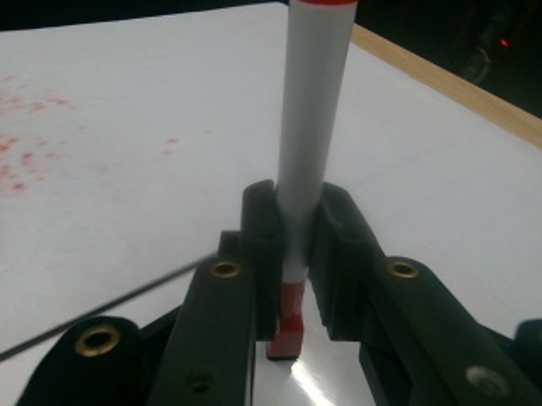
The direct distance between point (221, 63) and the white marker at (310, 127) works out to 25.0 cm.
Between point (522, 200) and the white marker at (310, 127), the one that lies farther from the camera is point (522, 200).
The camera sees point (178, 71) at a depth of 28.0 cm.
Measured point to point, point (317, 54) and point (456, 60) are 175.5 cm apart.
